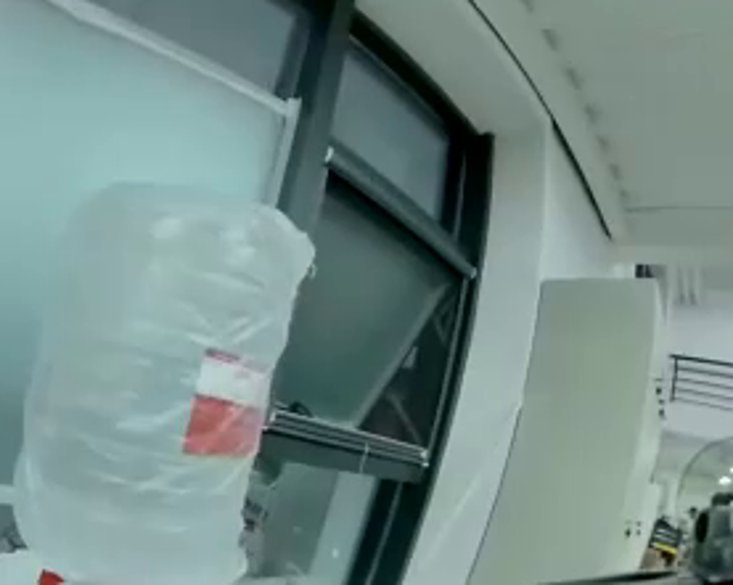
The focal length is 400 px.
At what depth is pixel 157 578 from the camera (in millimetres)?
282

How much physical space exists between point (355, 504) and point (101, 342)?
59.29 inches

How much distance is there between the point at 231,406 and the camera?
0.34 meters

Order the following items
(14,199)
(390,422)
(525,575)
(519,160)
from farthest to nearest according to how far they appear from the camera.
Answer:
(519,160), (390,422), (525,575), (14,199)

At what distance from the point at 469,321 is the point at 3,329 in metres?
1.59

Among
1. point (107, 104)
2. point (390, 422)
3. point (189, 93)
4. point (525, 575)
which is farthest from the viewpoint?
point (390, 422)

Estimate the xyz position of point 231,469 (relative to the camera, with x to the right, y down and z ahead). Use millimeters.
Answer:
(-124, 169, 345)

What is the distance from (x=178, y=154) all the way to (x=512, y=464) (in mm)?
1412

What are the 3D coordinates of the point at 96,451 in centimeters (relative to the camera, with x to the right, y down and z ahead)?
(-22.8, 12.8, 27.1)

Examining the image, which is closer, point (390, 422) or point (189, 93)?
point (189, 93)

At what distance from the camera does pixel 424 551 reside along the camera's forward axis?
1.38 meters

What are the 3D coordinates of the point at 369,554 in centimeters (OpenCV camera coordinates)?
(7.8, 105.5, 146.5)

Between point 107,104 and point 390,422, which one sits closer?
point 107,104

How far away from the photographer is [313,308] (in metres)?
1.27

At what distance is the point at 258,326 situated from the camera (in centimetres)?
37.6

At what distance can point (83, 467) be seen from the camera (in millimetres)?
266

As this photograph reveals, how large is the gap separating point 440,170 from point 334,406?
1184 millimetres

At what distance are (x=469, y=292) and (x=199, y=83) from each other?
4.032ft

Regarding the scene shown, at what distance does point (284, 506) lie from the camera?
129.8cm

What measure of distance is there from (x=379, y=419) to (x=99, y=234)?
1.31 m

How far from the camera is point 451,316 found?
5.671 ft

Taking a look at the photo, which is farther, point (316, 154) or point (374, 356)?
point (374, 356)

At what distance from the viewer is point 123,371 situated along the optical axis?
0.952 ft
